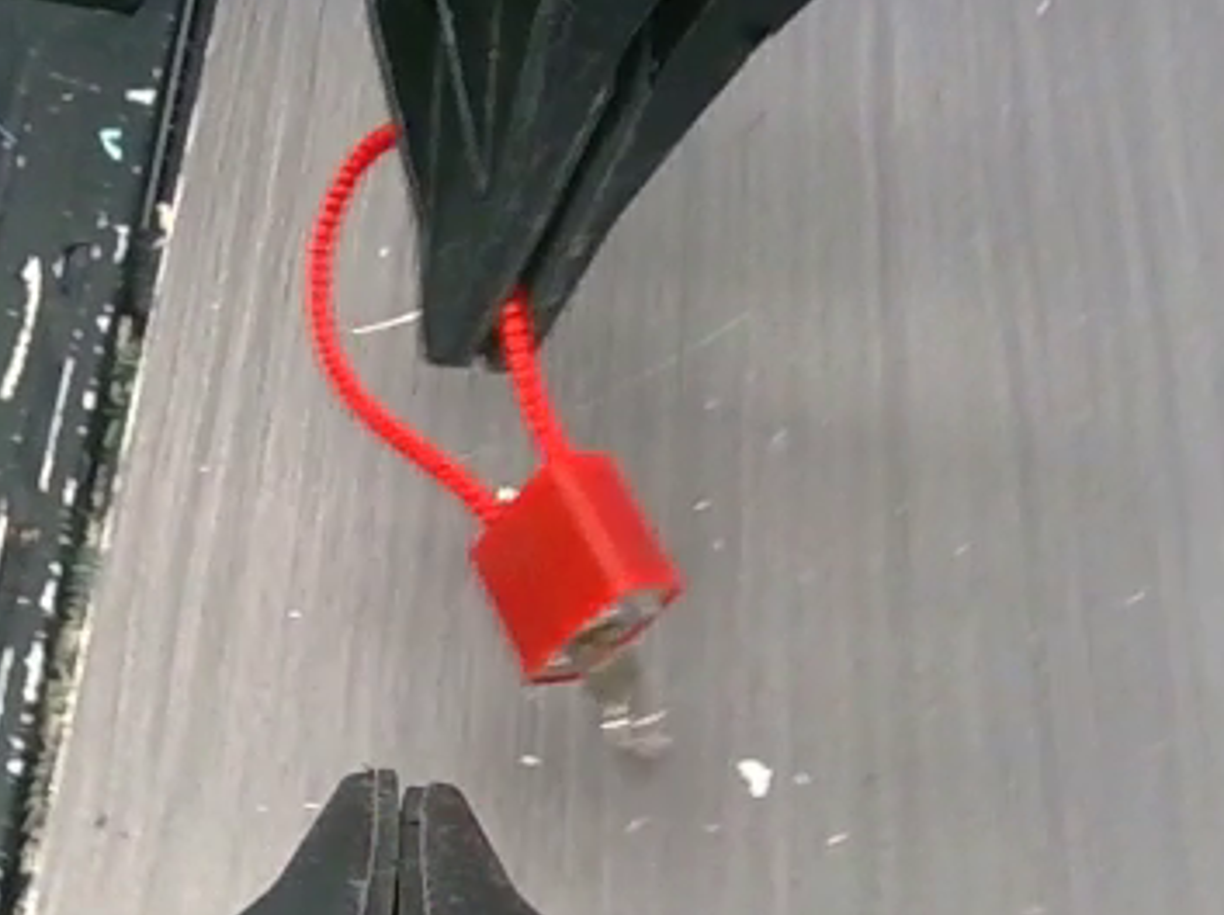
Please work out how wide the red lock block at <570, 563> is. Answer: Somewhere near 3.2 cm.
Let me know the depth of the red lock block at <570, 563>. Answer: Estimated at 23.9 cm.
